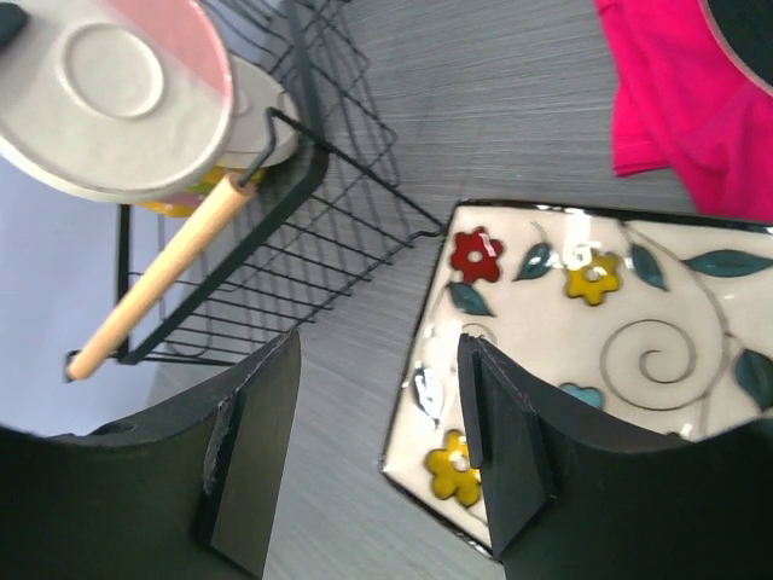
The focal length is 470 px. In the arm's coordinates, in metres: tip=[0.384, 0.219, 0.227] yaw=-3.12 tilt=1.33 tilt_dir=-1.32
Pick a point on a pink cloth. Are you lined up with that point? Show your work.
Pink cloth: at (691, 115)
Where the gripper would land if it went straight down: (603, 407)
Error right in the picture ~ 0.085 m
Error up in the picture ~ 0.158 m
Picture right, in the arm's axes = (cos(yaw), sin(yaw)) = (cos(-3.12), sin(-3.12)) = (-1.000, -0.022)
Picture up, in the arm's axes = (-sin(yaw), cos(yaw)) = (0.022, -1.000)
Move = error right * picture right + error up * picture up = 0.085 * (-1.000, -0.022) + 0.158 * (0.022, -1.000) = (-0.082, -0.160) m
Target = tip + move = (0.384, 0.219) + (-0.082, -0.160) = (0.302, 0.059) m
Distance to move = sqrt((-0.082)**2 + (-0.160)**2) = 0.180 m
Lined up (within 0.02 m)? 0.180 >= 0.02, so no
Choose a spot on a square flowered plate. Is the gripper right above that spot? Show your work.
Square flowered plate: at (637, 311)
Where the gripper would land if it went straight down: (603, 407)
Error right in the picture ~ 0.039 m
Error up in the picture ~ 0.043 m
Picture right, in the arm's axes = (cos(yaw), sin(yaw)) = (cos(-3.12), sin(-3.12)) = (-1.000, -0.022)
Picture up, in the arm's axes = (-sin(yaw), cos(yaw)) = (0.022, -1.000)
Move = error right * picture right + error up * picture up = 0.039 * (-1.000, -0.022) + 0.043 * (0.022, -1.000) = (-0.038, -0.044) m
Target = tip + move = (0.384, 0.219) + (-0.038, -0.044) = (0.346, 0.175) m
Distance to move = sqrt((-0.038)**2 + (-0.044)**2) = 0.058 m
Lined up (within 0.02 m)? 0.058 >= 0.02, so no
